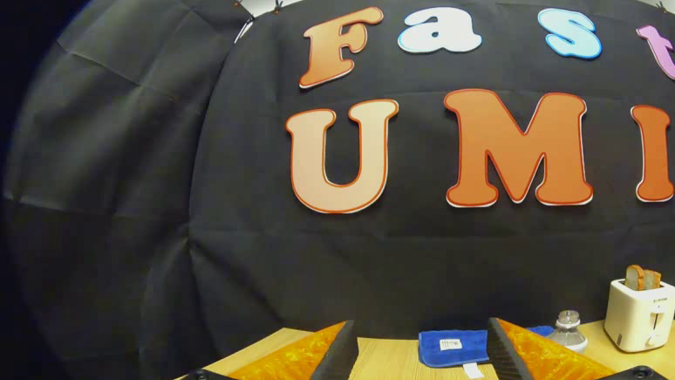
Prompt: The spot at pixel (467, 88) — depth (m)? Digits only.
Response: 0.602

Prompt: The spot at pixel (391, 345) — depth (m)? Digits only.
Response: 0.631

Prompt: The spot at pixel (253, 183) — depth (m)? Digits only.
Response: 0.812

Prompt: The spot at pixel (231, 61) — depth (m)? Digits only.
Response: 0.885

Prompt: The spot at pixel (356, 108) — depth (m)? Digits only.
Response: 0.710

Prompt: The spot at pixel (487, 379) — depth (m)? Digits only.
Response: 0.371

